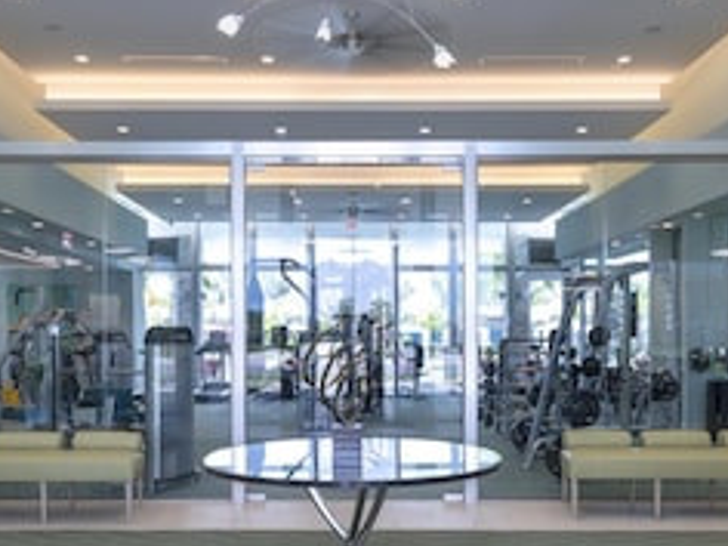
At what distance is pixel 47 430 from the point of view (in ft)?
27.5

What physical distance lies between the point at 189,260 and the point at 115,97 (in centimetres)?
394

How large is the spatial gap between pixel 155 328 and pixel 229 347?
1.07 meters

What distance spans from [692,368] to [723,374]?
0.47m

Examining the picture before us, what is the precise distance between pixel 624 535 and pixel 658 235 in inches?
161

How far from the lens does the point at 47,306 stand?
9.35 m

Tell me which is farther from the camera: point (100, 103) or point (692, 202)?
point (100, 103)

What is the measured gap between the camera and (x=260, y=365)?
881cm

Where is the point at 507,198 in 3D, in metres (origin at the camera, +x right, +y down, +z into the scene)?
(1.43, -0.71, 9.67)

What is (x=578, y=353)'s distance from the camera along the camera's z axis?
972 centimetres

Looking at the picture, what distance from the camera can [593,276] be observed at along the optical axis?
978cm

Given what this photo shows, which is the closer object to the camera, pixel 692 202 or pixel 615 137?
pixel 692 202

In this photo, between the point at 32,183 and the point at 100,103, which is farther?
the point at 100,103

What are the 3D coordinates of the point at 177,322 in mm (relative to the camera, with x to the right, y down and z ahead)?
(-1837, 510, 9451)

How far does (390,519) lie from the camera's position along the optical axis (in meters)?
7.39

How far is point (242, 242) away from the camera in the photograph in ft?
28.2

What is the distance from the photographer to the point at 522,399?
10219 mm

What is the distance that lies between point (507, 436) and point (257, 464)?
6.24 m

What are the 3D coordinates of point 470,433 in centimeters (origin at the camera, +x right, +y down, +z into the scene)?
(92, 140, 821)

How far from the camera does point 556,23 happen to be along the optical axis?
384 inches

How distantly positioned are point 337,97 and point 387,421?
4.36 m
